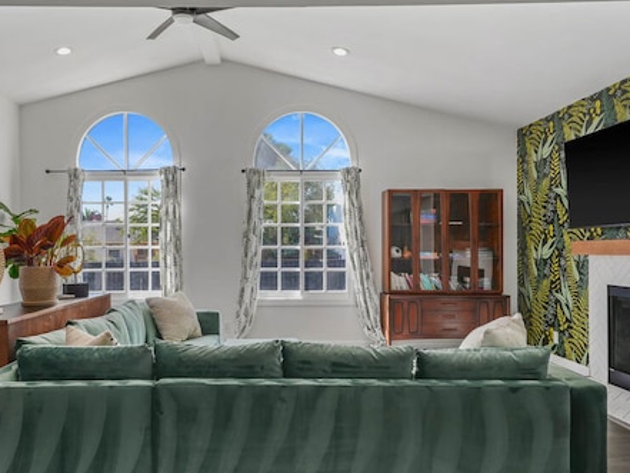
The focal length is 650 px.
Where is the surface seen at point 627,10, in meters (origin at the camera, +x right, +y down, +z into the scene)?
(2.00, -1.44, 4.34)

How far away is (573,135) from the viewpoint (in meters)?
6.24

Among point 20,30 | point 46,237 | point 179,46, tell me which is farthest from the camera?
point 179,46

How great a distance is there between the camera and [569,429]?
2.80 m

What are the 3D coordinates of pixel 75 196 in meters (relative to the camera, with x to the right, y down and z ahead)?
(-2.72, -0.45, 7.23)

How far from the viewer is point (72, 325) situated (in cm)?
352

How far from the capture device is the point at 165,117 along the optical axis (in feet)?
24.3

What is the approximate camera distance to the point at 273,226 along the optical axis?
24.7 ft

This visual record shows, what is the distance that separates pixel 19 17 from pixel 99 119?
2.41 metres

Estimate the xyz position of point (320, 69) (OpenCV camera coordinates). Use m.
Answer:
(0.05, -1.77, 6.96)

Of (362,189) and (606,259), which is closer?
(606,259)

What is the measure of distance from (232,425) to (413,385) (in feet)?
2.63

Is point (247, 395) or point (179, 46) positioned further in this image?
point (179, 46)

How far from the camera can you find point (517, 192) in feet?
24.8

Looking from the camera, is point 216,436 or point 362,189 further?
point 362,189

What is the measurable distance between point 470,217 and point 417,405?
469 cm

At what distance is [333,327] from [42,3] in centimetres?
523

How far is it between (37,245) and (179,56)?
3.57 metres

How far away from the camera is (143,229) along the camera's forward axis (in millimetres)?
7461

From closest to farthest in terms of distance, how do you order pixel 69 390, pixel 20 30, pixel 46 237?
pixel 69 390, pixel 46 237, pixel 20 30

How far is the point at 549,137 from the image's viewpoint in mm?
6756

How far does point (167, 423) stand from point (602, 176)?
418 cm

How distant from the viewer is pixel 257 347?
293 cm
